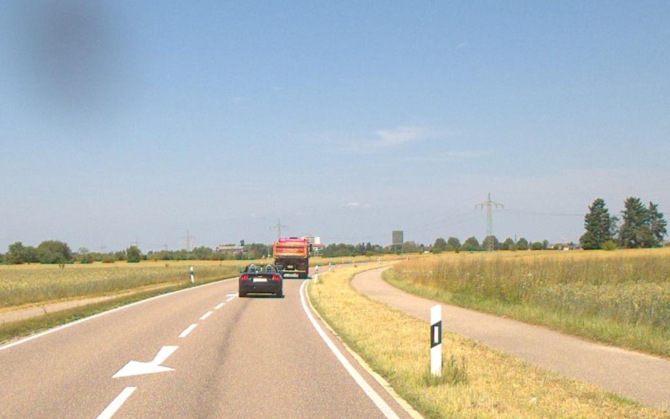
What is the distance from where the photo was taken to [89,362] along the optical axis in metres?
15.1

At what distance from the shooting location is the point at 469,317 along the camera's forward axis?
103ft

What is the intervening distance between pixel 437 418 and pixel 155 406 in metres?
2.90

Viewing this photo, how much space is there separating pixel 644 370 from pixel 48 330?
11744 mm

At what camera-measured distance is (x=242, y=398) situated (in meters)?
11.5

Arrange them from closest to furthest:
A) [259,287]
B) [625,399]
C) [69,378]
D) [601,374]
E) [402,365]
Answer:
[625,399]
[69,378]
[402,365]
[601,374]
[259,287]

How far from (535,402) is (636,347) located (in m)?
9.99

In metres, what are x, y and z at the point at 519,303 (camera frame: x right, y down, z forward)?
(5.83, 2.85, 33.92)

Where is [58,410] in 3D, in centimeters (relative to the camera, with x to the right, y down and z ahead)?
(-274, 191, 1031)

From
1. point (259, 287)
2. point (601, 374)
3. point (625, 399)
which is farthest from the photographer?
point (259, 287)

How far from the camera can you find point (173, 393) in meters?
11.9

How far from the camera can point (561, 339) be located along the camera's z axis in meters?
22.9

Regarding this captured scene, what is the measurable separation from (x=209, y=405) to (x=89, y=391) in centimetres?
176

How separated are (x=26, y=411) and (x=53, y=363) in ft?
15.4

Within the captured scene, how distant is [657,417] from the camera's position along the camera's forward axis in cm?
1055

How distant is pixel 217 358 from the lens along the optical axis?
16.2 metres

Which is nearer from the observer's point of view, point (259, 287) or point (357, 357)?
point (357, 357)

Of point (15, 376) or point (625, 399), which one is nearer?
point (625, 399)

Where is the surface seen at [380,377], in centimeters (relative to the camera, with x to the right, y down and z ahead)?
(59, 210, 1396)

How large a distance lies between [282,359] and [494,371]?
3.32 m

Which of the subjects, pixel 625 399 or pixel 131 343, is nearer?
pixel 625 399

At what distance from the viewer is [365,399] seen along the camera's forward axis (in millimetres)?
11839

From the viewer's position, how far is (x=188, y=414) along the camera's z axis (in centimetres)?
1030
